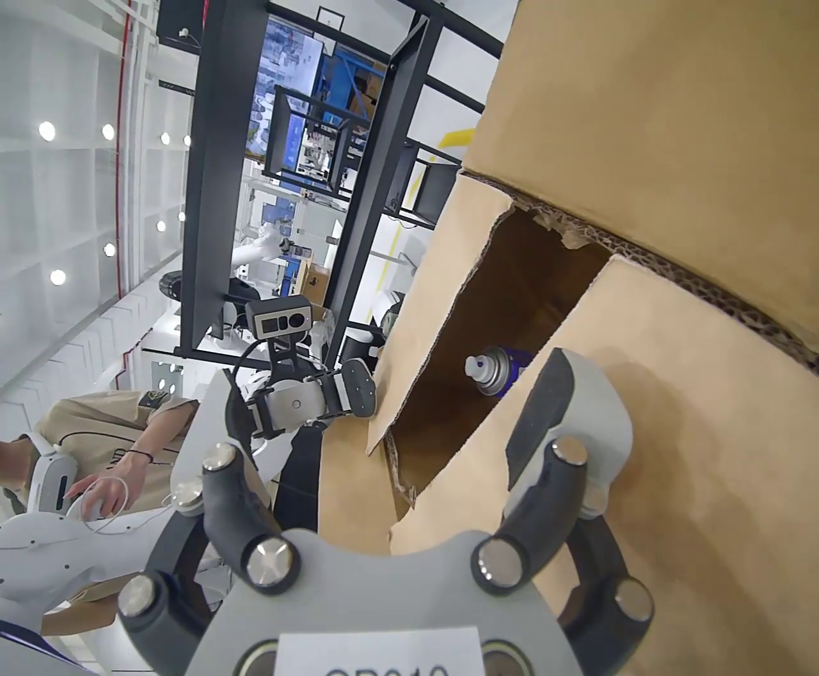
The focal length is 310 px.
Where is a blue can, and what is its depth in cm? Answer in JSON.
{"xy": [489, 372], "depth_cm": 25.1}
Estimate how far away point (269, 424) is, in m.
0.29
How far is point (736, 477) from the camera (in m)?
0.07
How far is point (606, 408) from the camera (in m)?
0.08
